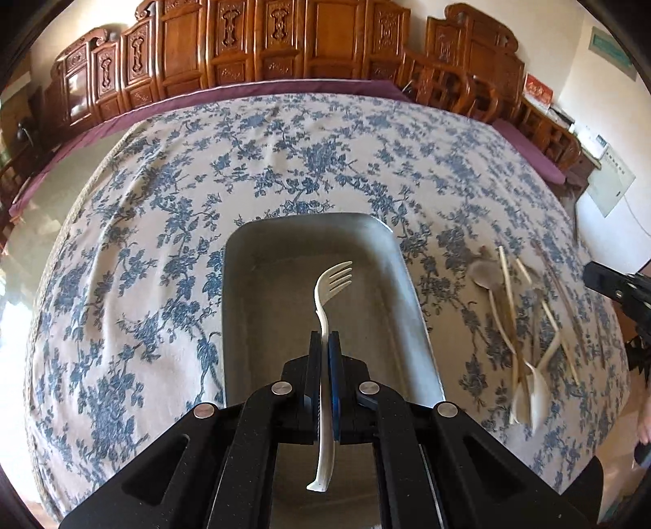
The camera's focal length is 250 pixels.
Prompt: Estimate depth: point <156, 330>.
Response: Its depth is about 18.0 centimeters.

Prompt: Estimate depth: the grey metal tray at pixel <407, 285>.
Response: Its depth is about 16.2 centimeters.

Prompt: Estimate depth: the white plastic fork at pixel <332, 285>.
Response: Its depth is about 16.4 centimeters.

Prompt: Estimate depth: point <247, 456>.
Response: Its depth is about 4.5 centimeters.

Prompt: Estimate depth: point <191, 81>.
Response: Its depth is about 76.6 centimeters.

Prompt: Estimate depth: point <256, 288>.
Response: Its depth is about 20.5 centimeters.

